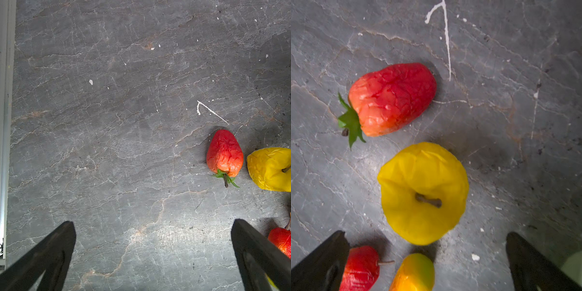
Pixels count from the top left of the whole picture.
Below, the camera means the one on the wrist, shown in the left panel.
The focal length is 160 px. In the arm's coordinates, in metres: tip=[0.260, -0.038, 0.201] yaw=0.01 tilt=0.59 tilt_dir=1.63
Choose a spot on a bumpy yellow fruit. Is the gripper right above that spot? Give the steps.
Bumpy yellow fruit: pixel (276, 168)
Spot straight below the gripper: (156, 186)
Gap right in the picture ≈ 0.169 m
Gap up in the picture ≈ 0.030 m
Picture right, in the arm's axes = (cos(yaw), sin(yaw)) = (cos(0.01), sin(0.01)) = (1.000, 0.010)
Picture up, in the arm's axes = (-sin(yaw), cos(yaw)) = (-0.010, 1.000)
Move = gap right × picture right + gap up × picture up = 0.169 × (1.000, 0.010) + 0.030 × (-0.010, 1.000) = (0.169, 0.032) m
Target = tip + move = (0.260, -0.038) + (0.169, 0.032) = (0.429, -0.006) m
Length of the move = √(0.169² + 0.032²) = 0.172 m
Lined up (within 0.02 m)? 0.172 ≥ 0.02, so no
